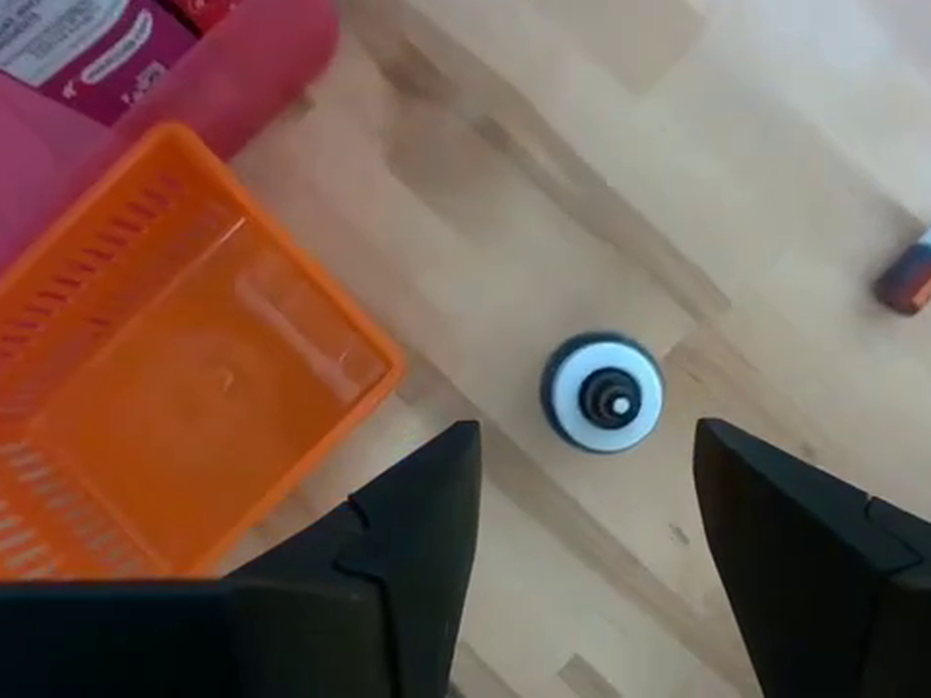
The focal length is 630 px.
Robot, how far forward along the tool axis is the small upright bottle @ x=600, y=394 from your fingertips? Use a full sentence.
Only counting the approach direction, the small upright bottle @ x=600, y=394 is forward of the fingertip plane by 1.7 inches.
